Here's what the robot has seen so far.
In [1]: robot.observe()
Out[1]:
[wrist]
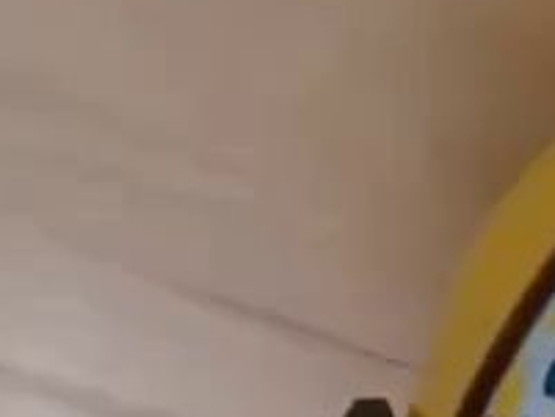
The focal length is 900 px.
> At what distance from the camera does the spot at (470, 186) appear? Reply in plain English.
Somewhere near 12.8 cm.
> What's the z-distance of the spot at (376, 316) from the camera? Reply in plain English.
About 13.9 cm.
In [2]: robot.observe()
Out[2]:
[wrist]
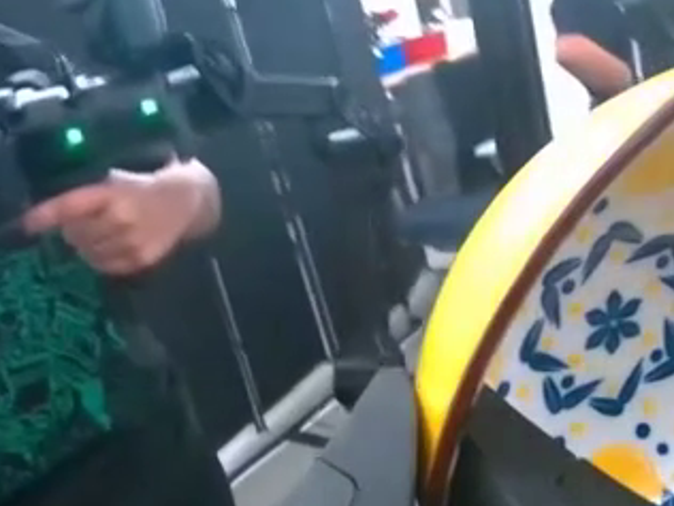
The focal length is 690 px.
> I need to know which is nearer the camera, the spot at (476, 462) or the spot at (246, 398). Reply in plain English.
That's the spot at (476, 462).
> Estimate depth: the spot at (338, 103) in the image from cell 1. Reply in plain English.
Somewhere near 12.2 cm.
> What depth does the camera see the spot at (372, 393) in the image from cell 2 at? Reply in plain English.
The camera is 9.0 cm from the spot at (372, 393) in the image from cell 2.
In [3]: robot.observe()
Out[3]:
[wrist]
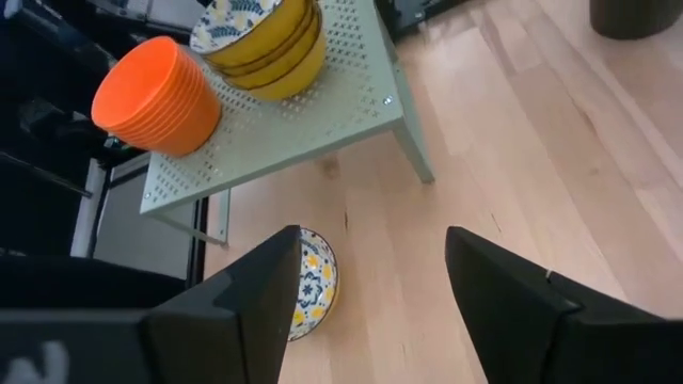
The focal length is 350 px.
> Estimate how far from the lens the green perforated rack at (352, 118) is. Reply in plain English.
Approximately 32.6 cm.
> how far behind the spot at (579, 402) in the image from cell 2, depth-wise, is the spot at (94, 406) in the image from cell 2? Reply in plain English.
Something like 47.7 cm.
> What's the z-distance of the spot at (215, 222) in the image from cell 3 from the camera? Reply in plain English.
That's 53.9 cm.
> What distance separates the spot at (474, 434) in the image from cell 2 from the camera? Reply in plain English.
7.9 cm from the camera.
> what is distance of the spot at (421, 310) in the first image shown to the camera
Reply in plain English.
Depth: 13.9 cm.
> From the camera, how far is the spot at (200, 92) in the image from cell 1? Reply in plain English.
Somewhere near 12.1 cm.
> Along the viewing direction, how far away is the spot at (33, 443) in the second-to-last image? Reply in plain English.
58.4 cm from the camera.
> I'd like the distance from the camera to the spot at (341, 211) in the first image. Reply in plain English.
Close to 13.0 cm.
